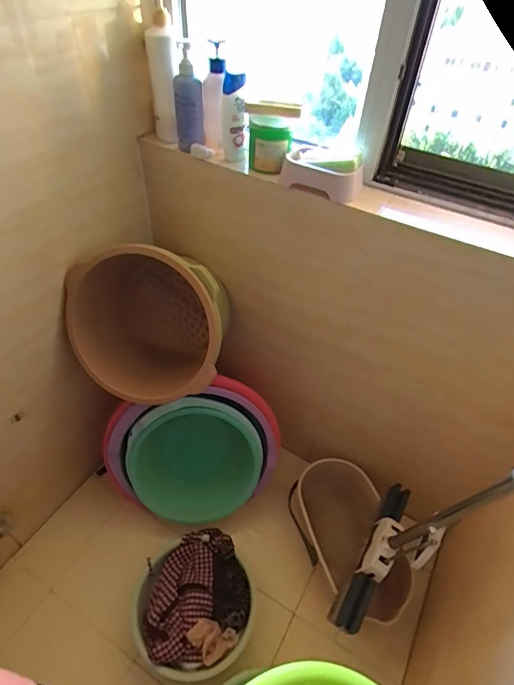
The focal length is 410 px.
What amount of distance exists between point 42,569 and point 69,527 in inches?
4.72

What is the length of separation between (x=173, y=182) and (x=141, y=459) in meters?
0.764

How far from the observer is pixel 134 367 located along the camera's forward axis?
1104mm

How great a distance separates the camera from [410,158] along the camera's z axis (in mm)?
864

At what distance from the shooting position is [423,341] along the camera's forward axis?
2.932 feet

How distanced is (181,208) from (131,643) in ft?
3.728

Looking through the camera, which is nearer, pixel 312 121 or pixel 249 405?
pixel 312 121

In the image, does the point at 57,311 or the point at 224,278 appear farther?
the point at 224,278

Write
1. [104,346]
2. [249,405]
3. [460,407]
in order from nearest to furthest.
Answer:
[460,407]
[104,346]
[249,405]

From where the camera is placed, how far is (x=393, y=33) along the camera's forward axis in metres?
0.693

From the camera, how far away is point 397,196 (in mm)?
840

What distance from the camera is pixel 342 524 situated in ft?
4.520

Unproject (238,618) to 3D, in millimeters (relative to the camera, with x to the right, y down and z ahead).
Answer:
(-45, 689, 1021)

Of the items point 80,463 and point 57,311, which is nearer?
point 57,311

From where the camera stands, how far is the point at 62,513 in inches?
49.30

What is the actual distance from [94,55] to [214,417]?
1028 millimetres

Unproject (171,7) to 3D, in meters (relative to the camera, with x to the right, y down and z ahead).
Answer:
(-0.195, -0.760, 0.932)

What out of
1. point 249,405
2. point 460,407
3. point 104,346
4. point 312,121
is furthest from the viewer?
point 249,405

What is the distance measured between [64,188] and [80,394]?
0.526 metres

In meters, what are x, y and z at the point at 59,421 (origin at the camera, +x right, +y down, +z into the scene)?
(-0.536, 0.214, 1.113)

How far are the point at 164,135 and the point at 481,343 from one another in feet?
2.937

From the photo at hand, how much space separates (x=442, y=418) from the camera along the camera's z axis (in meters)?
0.996

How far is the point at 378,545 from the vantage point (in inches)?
38.31
